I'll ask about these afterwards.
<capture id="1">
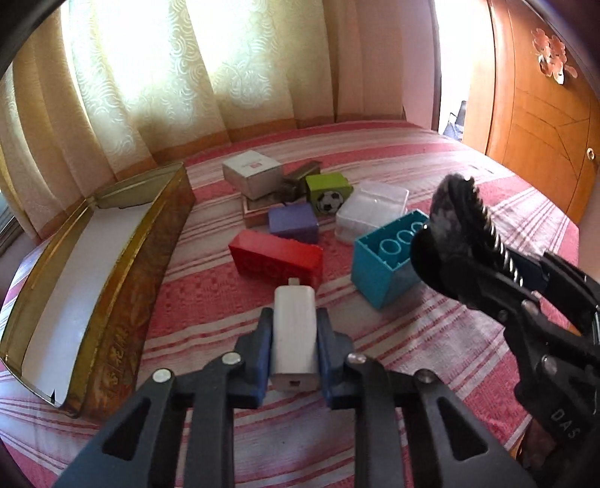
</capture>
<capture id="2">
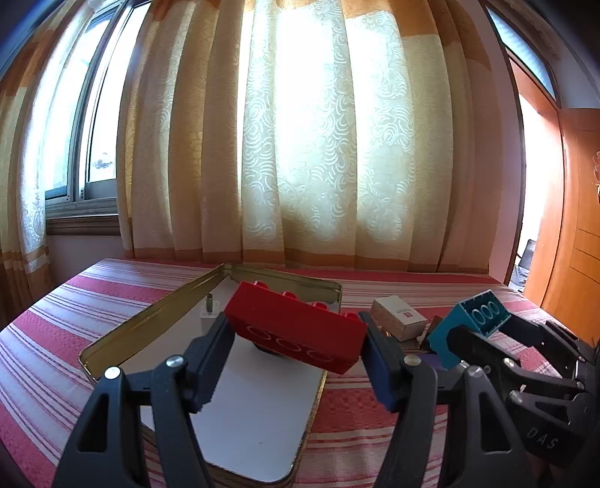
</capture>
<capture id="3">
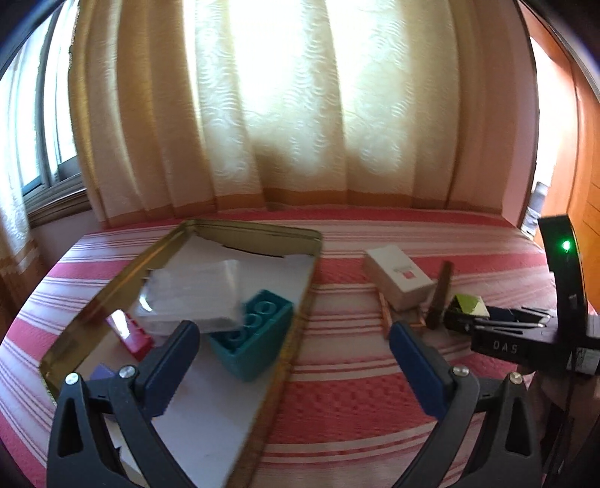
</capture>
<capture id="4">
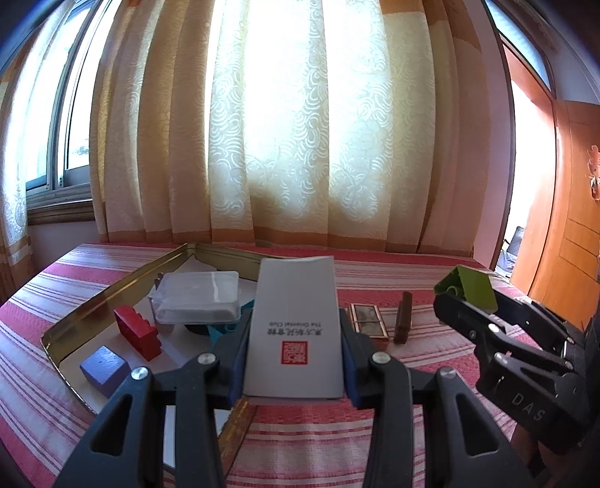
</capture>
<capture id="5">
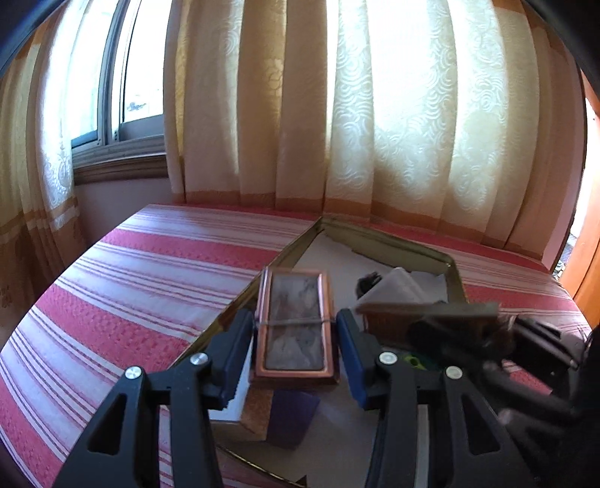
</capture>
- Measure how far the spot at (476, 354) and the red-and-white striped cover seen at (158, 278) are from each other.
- 30.3 cm
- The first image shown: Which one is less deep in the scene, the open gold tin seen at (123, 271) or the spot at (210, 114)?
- the open gold tin seen at (123, 271)
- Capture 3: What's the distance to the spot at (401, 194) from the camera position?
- 43.3 cm
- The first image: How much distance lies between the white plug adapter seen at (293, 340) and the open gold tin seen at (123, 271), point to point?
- 12.3 cm
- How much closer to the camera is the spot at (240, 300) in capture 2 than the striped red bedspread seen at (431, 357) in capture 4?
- 11.7 cm
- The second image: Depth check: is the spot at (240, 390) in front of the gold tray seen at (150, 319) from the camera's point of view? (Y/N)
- Y
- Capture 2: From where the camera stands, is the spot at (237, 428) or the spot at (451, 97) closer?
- the spot at (237, 428)
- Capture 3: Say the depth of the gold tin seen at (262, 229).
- 28.3 cm
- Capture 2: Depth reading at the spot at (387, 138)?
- 42.3 cm
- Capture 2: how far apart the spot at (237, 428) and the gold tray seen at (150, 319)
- 15.3 cm
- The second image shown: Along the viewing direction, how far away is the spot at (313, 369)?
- 21.9 cm
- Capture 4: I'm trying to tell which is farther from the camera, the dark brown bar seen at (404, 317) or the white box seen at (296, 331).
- the dark brown bar
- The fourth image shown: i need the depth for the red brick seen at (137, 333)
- 16.6 cm
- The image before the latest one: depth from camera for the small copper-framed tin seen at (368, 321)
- 25.5 cm
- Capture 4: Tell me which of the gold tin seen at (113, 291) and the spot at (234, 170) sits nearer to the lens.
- the gold tin seen at (113, 291)
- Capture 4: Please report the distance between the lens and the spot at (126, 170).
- 37.0 cm
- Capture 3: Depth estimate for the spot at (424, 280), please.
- 19.4 cm
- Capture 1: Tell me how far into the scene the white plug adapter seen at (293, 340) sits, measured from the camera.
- 9.5 cm
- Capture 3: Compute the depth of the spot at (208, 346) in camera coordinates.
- 18.3 cm
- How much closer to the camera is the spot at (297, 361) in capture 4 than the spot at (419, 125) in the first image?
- 55.4 cm
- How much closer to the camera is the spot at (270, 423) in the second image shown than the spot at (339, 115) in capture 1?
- 32.6 cm
